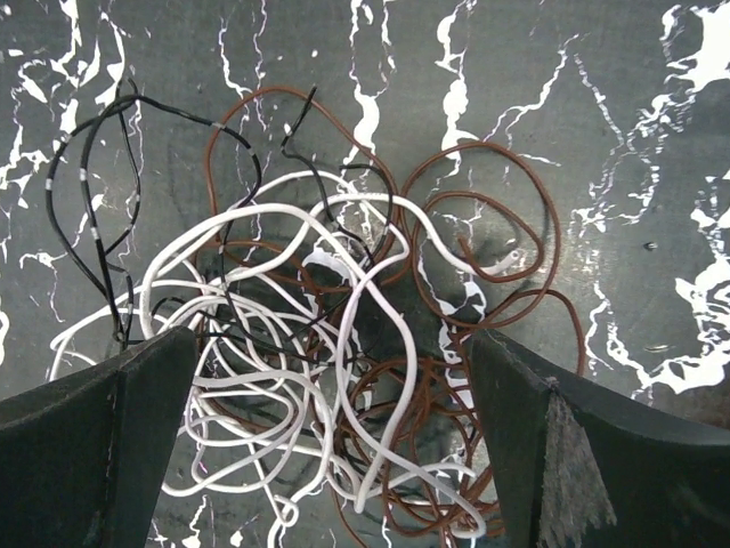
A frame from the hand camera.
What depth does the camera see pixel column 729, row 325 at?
18.2 centimetres
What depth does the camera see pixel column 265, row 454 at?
20.7 centimetres
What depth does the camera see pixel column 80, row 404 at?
8.6 centimetres
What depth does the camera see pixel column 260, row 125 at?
19.4 centimetres
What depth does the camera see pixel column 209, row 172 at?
19.8 centimetres
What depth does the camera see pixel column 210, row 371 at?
20.7 centimetres
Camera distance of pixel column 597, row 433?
7.4 centimetres
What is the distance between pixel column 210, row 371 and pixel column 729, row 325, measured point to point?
20.2 centimetres
